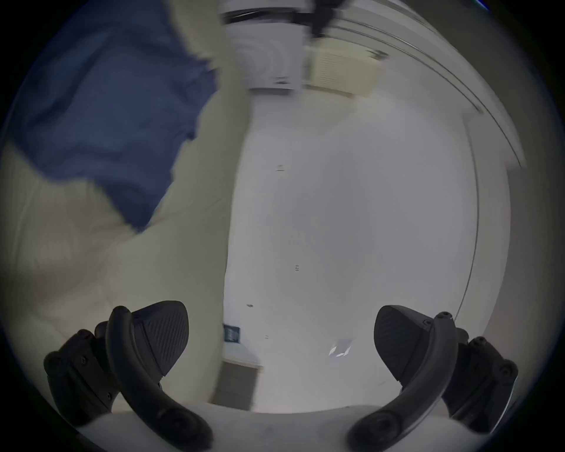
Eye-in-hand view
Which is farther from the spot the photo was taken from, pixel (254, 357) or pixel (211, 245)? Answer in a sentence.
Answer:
The farther one is pixel (254, 357).
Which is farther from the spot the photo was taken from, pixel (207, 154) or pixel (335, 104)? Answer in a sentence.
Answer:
The farther one is pixel (335, 104).
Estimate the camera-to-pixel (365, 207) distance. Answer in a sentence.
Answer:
Pixel (365, 207) sits about 107.2 centimetres away.
